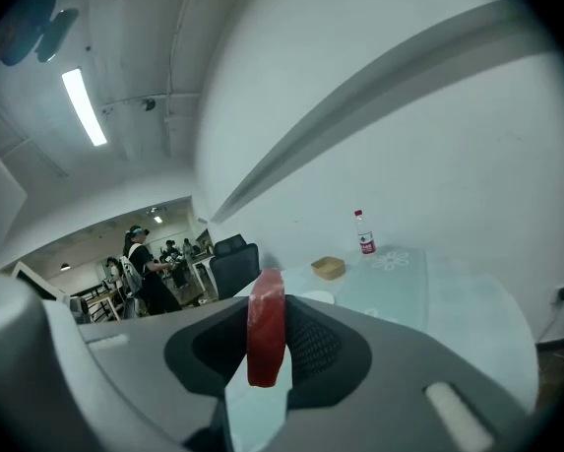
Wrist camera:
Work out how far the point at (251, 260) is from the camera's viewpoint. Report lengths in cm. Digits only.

143.0

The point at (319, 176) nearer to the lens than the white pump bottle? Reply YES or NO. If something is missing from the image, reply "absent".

absent

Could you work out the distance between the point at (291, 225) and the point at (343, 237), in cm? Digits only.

45.5

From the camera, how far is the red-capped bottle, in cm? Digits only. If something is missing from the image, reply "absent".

61.5

